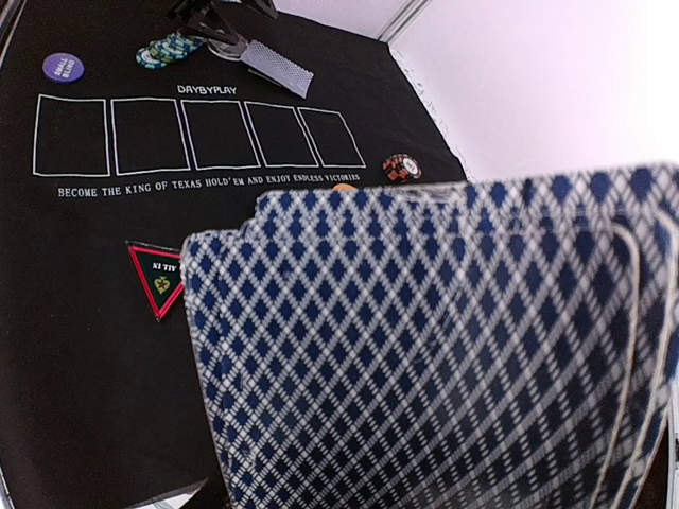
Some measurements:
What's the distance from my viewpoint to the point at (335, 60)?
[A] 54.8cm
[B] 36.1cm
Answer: A
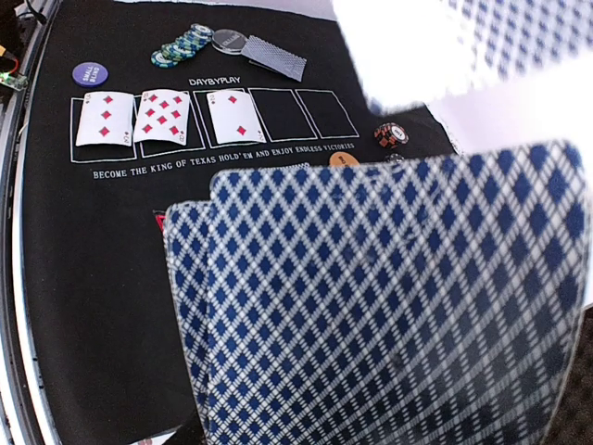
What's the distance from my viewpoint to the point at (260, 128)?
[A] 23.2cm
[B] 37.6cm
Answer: B
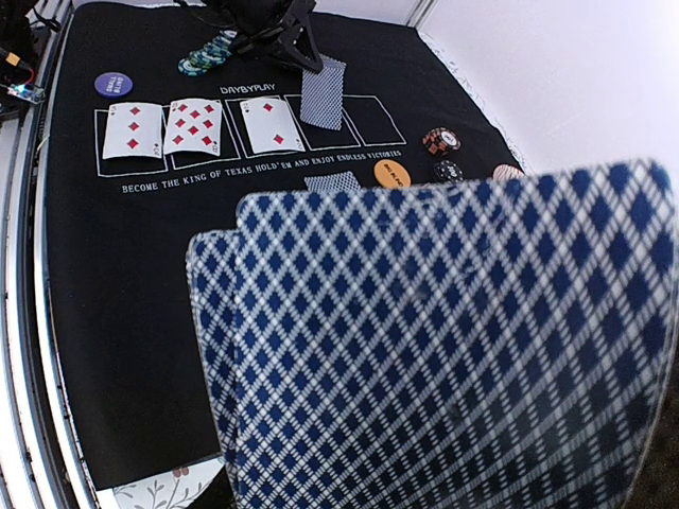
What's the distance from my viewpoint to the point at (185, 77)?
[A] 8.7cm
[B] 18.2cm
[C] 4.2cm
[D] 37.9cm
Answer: D
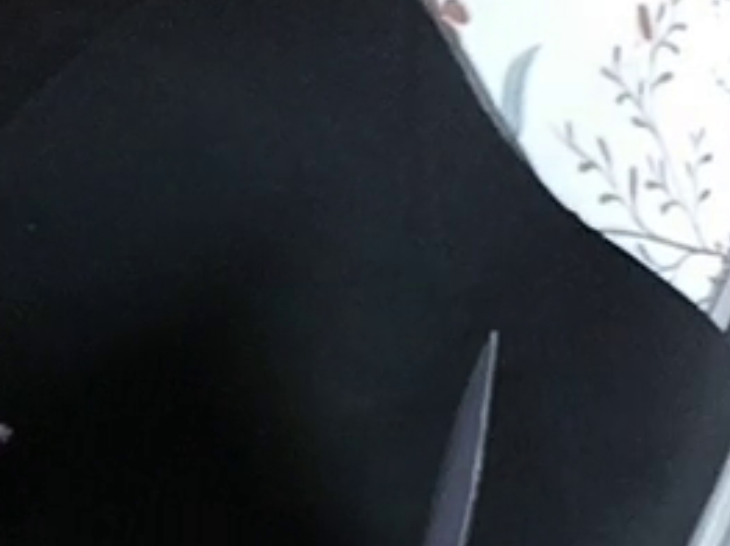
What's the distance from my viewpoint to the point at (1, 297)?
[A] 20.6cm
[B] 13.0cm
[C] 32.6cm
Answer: B
